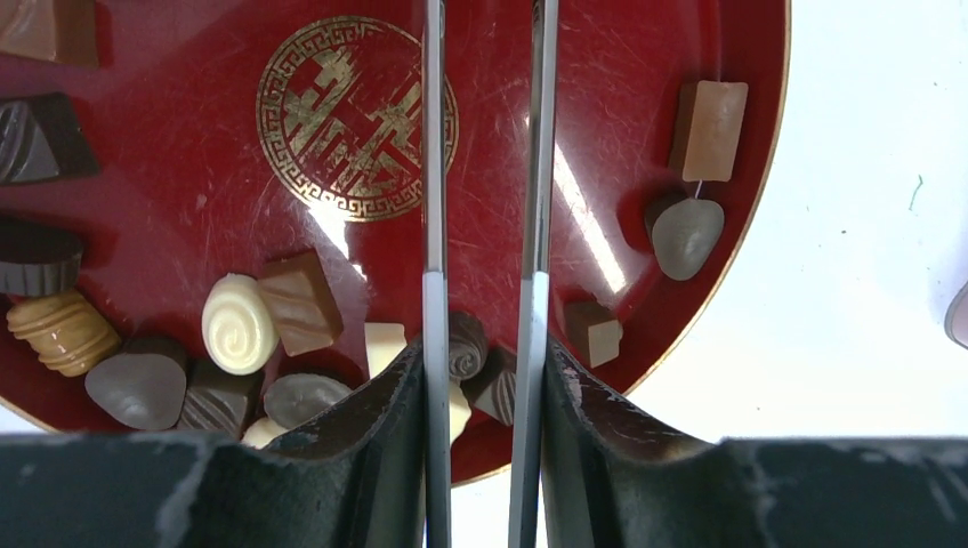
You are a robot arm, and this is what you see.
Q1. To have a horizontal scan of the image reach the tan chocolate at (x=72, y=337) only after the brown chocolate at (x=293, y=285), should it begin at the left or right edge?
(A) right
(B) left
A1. A

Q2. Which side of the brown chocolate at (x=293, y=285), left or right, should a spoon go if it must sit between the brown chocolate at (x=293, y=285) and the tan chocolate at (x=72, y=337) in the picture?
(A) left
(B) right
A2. A

